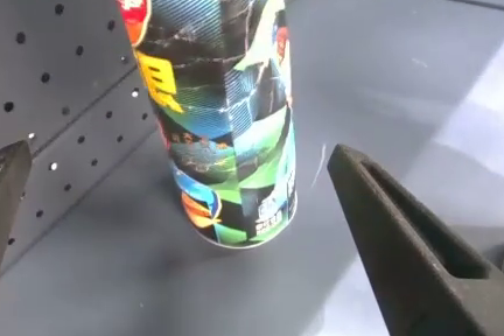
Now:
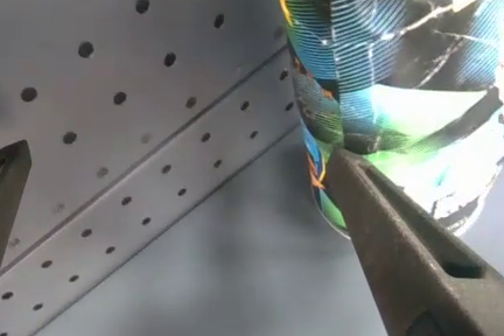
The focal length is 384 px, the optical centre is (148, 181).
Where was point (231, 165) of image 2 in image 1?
[105, 163]
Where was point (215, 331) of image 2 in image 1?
[101, 285]
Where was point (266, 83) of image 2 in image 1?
[122, 97]
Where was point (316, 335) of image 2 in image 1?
[173, 271]
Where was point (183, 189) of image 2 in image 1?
[68, 184]
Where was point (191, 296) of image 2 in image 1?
[81, 265]
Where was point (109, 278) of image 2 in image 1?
[10, 266]
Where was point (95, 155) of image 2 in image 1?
out of view
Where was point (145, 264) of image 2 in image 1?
[41, 249]
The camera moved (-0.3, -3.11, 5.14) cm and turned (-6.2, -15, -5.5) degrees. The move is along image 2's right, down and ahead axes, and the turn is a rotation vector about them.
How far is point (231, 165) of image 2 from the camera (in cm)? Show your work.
In image 1: (105, 163)
Lens distortion: small
Corrected for the turn = (105, 163) rotated by (6.2, 15, 5.5) degrees = (210, 121)
Shift in y = 121 - 165 = -44 px
Pixels from centre = 121 - 181 = -60 px
Depth = (focal length * move down - pixels from centre * move ahead) / shift = (384 * (-3.11) - (-60) * 5.14) / (-44) = (-1194.24 - (-308.4)) / (-44) = -885.84 / (-44) = 20.1 cm
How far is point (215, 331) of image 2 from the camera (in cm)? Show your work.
In image 1: (101, 285)
Lens distortion: small
Corrected for the turn = (101, 285) rotated by (6.2, 15, 5.5) degrees = (194, 241)
Shift in y = 241 - 331 = -90 px
Pixels from centre = 241 - 181 = 60 px
Depth = (focal length * move down - pixels from centre * move ahead) / shift = (384 * (-3.11) - 60 * 5.14) / (-90) = (-1194.24 - 308.4) / (-90) = -1502.64 / (-90) = 16.7 cm
